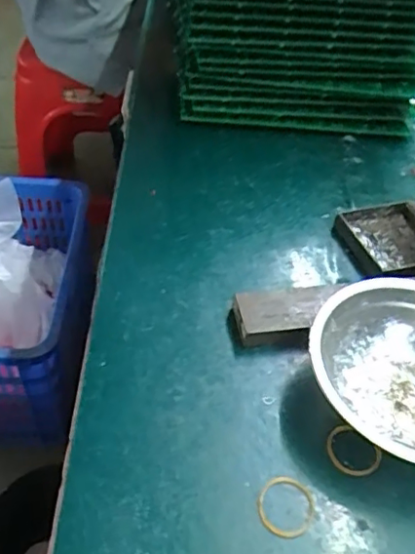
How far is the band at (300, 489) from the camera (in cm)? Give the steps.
Endpoints: (286, 476), (286, 538)
Physical size ~ 3.4 cm
Size in pixels = 538 - 476 = 62 px
Focal length ~ 580 px
Depth = focal length * physical size / size in pixels = 580 * 3.4 / 62 = 31.8 cm
